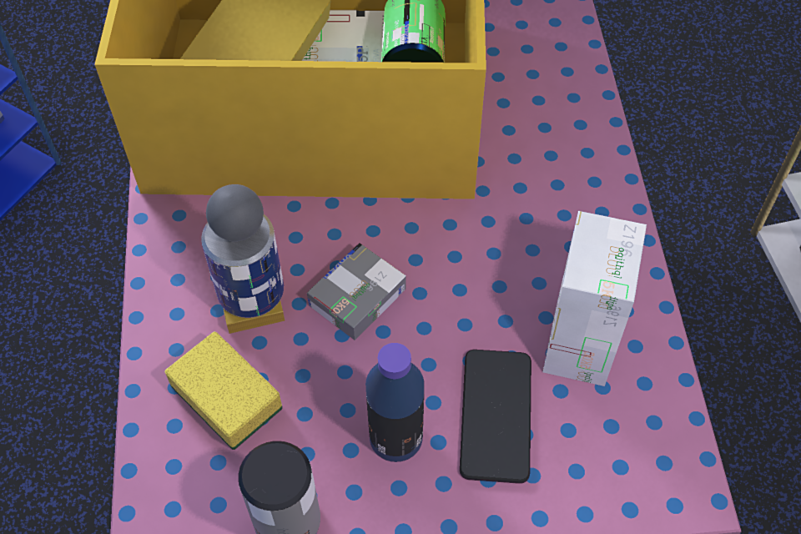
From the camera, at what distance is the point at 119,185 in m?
2.40

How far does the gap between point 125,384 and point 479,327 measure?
386 mm

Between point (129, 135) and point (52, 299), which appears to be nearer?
point (129, 135)

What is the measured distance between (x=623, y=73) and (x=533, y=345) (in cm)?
159.4

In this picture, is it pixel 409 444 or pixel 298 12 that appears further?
pixel 298 12

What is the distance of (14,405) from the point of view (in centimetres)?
210.3

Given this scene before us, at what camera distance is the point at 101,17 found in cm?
269.7

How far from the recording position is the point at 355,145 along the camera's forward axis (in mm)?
1177

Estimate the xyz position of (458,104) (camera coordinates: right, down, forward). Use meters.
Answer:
(0.061, -0.172, 1.116)

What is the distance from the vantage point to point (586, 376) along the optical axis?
1111 mm

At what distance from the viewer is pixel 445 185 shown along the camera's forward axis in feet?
4.05

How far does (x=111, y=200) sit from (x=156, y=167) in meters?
1.22

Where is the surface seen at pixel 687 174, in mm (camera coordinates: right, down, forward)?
(656, -211, 2411)

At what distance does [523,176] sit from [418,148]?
0.532 ft

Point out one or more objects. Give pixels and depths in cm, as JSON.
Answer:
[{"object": "box", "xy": [595, 297], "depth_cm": 98.3}]

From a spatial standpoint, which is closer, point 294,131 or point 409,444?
point 409,444

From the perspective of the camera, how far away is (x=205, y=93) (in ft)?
3.64

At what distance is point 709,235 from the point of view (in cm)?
231.8
